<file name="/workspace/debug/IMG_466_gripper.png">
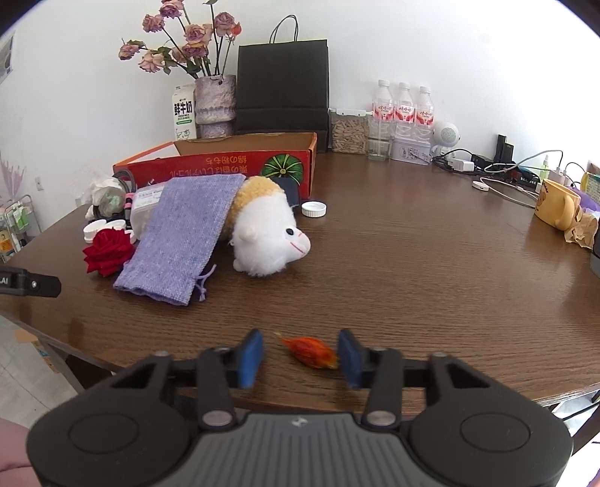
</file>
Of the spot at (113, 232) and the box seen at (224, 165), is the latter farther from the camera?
yes

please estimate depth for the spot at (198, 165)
36.0 cm

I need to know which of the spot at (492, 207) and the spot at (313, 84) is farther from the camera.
the spot at (313, 84)

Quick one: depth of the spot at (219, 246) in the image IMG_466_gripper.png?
27.8 cm

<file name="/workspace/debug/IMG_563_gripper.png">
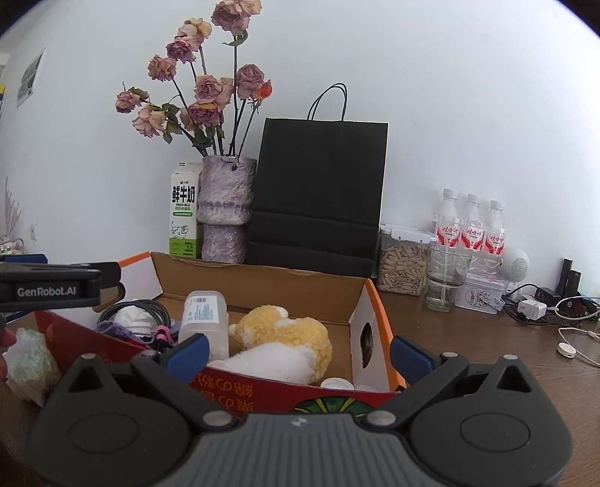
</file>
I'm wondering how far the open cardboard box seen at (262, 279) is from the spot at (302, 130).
32.3 cm

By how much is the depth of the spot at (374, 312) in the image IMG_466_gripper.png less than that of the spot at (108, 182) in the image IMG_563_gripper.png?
56.1 cm

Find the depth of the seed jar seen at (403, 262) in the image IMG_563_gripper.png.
51.3 cm

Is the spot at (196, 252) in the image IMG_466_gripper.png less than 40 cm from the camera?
yes

